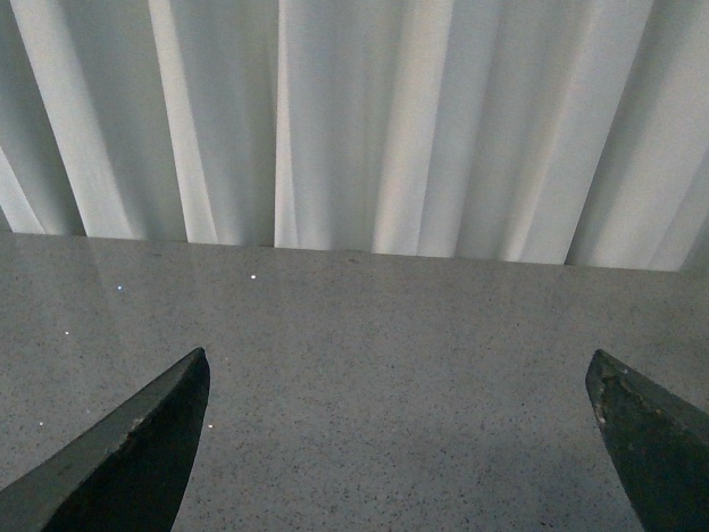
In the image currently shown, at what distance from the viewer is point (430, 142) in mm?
580

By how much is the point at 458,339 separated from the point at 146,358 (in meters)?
0.345

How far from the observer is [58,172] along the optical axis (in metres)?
0.658

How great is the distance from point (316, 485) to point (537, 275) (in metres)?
0.451

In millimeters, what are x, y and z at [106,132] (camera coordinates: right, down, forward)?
(-325, -175, 588)

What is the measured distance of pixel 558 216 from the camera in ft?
2.079

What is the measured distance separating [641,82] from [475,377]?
41.4 centimetres

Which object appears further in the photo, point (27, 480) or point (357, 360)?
point (357, 360)

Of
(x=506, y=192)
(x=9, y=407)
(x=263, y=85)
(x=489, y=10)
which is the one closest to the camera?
(x=9, y=407)

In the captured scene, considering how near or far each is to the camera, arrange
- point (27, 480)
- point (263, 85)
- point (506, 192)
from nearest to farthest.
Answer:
point (27, 480)
point (263, 85)
point (506, 192)

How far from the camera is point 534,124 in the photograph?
584 mm

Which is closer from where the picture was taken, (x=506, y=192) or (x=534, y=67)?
(x=534, y=67)

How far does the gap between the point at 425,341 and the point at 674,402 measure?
0.445 metres

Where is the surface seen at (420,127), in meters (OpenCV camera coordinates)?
(0.083, -0.172, 0.568)

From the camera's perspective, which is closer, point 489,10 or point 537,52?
point 489,10

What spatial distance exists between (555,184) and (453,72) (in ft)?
0.666

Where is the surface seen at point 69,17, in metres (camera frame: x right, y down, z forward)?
(-0.323, -0.281, 0.510)

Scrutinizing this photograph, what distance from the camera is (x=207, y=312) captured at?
1.804ft

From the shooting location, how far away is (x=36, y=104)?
0.604 m

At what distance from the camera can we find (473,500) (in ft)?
1.165

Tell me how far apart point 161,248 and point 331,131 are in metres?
0.312

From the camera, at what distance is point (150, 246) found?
68.4 cm

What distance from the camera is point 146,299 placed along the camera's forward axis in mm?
565
